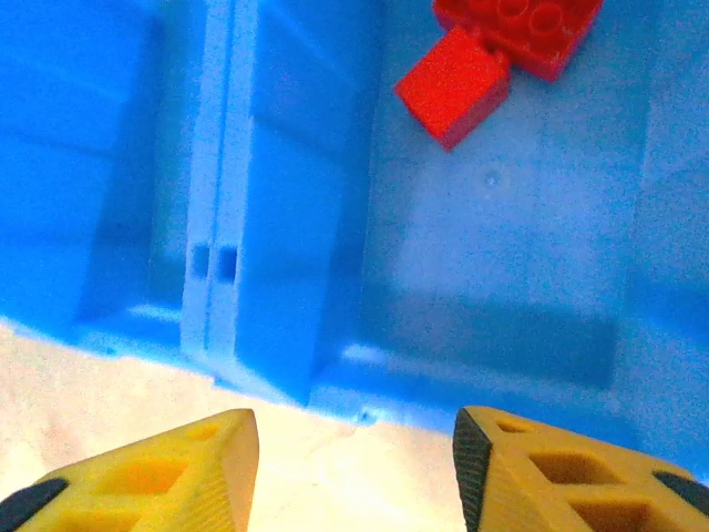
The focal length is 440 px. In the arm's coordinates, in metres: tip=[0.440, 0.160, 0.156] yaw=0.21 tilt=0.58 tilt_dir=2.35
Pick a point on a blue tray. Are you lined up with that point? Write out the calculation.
Blue tray: pixel (487, 222)
Spot straight below the gripper: (446, 340)
Offset right in the image ≈ 0.022 m
Offset up in the image ≈ 0.060 m
Image right, in the arm's axes = (cos(yaw), sin(yaw)) = (cos(0.21), sin(0.21)) = (0.978, 0.208)
Image up, in the arm's axes = (-sin(yaw), cos(yaw)) = (-0.208, 0.978)
Move = offset right × image right + offset up × image up = 0.022 × (0.978, 0.208) + 0.060 × (-0.208, 0.978) = (0.009, 0.063) m
Target = tip + move = (0.440, 0.160) + (0.009, 0.063) = (0.449, 0.223) m
Length of the move = √(0.009² + 0.063²) = 0.064 m
Lined up (within 0.02 m)? 0.064 ≥ 0.02, so no
